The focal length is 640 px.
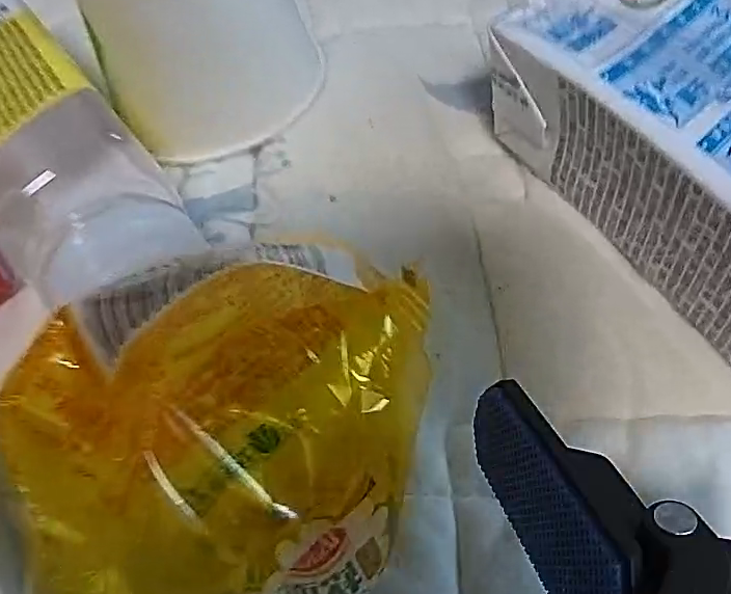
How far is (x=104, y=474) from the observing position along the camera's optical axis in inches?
3.78

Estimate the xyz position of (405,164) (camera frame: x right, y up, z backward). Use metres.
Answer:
(0.012, 0.037, -0.178)

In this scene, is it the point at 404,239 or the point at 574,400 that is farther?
the point at 404,239

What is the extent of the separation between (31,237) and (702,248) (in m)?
0.149

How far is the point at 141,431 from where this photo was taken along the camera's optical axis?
0.092m

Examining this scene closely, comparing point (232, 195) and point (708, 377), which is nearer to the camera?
point (708, 377)

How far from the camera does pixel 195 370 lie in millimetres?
91

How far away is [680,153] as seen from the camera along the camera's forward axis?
0.115 metres

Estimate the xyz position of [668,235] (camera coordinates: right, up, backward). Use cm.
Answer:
(6.8, 1.1, -13.0)

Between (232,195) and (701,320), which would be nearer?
(701,320)

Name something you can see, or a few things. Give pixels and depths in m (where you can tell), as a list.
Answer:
- carton (723, 147): 0.113 m
- clear bottle (58, 147)
- yellow wrapper (224, 439): 0.091 m
- white cup (189, 1): 0.148 m

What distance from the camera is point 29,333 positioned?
0.168 meters

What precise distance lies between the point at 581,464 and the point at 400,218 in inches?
3.68

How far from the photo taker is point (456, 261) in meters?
0.160

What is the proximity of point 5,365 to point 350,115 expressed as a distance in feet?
0.421

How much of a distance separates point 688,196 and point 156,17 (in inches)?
5.32

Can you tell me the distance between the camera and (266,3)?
0.166 metres

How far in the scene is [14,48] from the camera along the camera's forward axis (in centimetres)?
15.5
